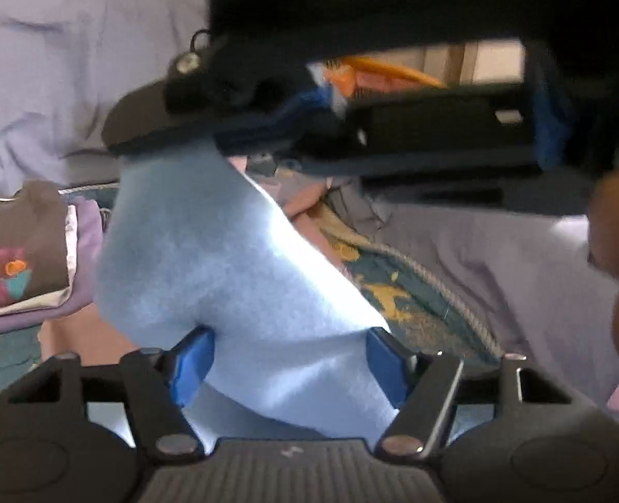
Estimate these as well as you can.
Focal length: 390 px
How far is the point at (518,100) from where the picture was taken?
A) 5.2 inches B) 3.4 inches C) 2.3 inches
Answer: B) 3.4 inches
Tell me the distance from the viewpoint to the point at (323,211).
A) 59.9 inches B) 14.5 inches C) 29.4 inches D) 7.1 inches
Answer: C) 29.4 inches
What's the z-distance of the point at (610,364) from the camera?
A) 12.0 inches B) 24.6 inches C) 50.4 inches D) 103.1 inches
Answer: A) 12.0 inches
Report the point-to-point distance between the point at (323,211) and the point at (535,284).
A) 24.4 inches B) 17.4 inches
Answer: B) 17.4 inches
